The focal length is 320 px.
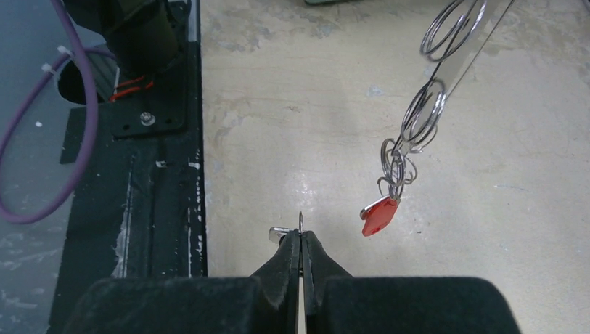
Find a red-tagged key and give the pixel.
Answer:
[379,216]

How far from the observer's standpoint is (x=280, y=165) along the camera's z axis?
0.29 m

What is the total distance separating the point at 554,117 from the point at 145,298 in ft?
1.29

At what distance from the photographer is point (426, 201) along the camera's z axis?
0.27 metres

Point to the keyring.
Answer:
(431,114)

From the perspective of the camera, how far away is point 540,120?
0.30m

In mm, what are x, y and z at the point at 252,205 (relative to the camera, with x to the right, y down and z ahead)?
(-37, 34, 272)

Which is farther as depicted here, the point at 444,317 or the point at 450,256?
the point at 450,256

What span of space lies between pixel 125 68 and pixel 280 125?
168 mm

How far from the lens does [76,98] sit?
0.33 meters

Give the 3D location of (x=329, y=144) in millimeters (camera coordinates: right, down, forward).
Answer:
(33, -21, 299)

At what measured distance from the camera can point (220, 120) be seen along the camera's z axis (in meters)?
0.32

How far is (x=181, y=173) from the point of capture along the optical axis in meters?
0.29

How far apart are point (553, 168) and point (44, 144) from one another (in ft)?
1.56

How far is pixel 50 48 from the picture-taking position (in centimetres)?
36.8

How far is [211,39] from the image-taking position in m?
0.38

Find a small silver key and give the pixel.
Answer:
(279, 232)

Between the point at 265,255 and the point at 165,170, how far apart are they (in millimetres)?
121

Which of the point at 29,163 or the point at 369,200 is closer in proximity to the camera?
the point at 369,200

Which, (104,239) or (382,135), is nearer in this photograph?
(104,239)
